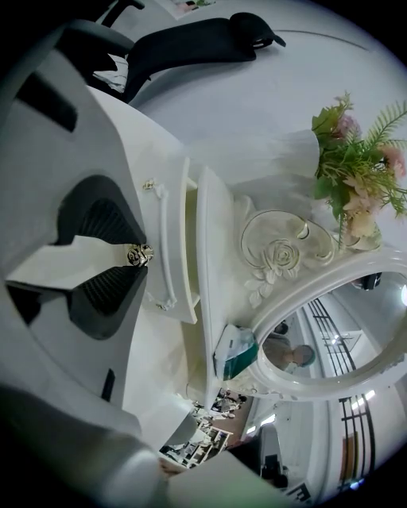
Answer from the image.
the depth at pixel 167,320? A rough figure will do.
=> ~219 millimetres
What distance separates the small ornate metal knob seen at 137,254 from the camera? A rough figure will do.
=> ~101 millimetres
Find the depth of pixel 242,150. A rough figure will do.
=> ~139 millimetres
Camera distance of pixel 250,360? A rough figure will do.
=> ~199 millimetres
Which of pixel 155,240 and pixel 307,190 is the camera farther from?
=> Pixel 307,190
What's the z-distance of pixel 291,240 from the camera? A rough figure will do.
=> ~199 millimetres
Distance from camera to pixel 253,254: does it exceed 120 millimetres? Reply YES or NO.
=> YES
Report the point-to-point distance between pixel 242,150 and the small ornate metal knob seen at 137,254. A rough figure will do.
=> ~194 millimetres
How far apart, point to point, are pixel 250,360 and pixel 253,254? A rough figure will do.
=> ~234 millimetres
